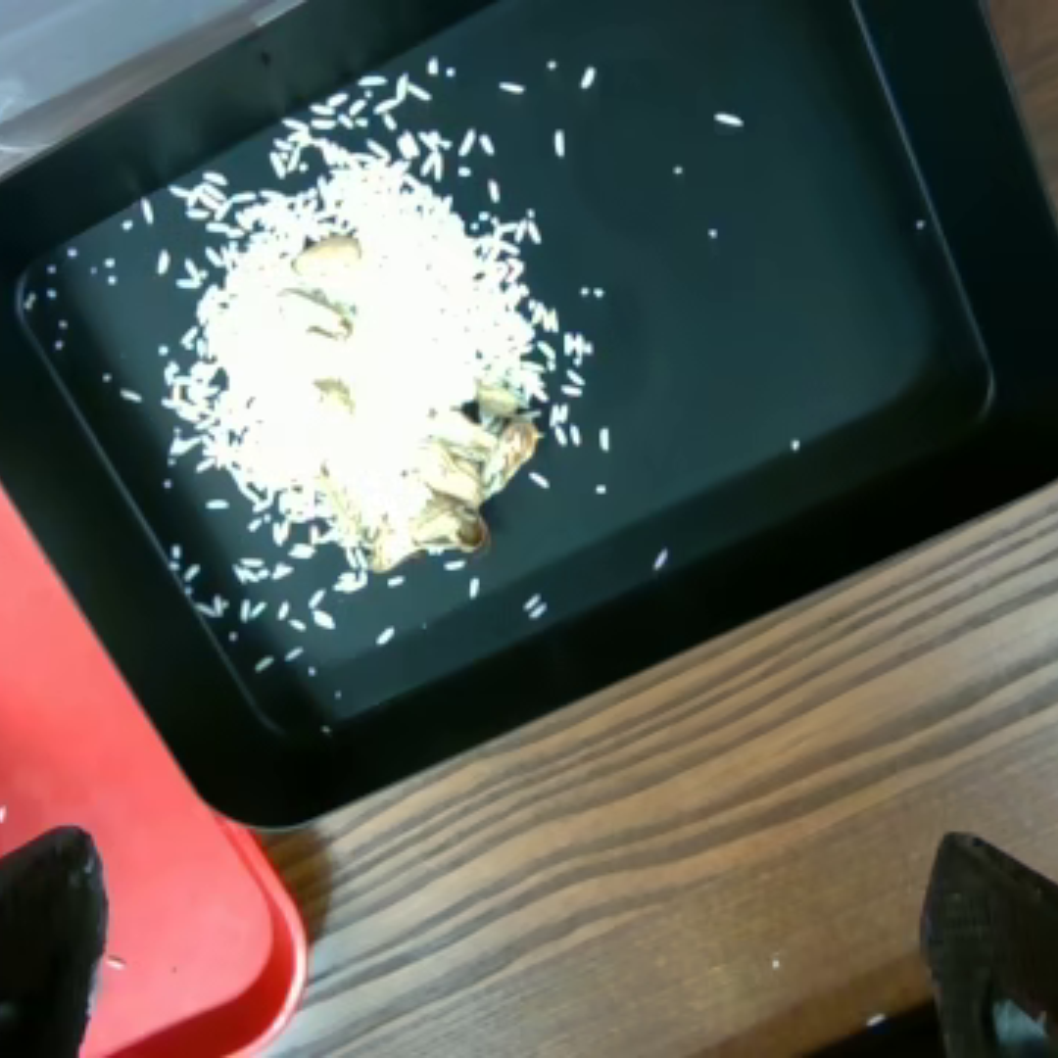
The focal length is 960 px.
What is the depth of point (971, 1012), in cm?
8.5
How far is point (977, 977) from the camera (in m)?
0.08
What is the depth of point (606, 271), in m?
0.27
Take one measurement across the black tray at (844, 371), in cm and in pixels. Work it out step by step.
Physical span ≈ 27.1 cm
Opposite edges: (37, 536), (1010, 91)
Span in pixels = √((1010 - 37)² + (536 - 91)²) = 1070 px
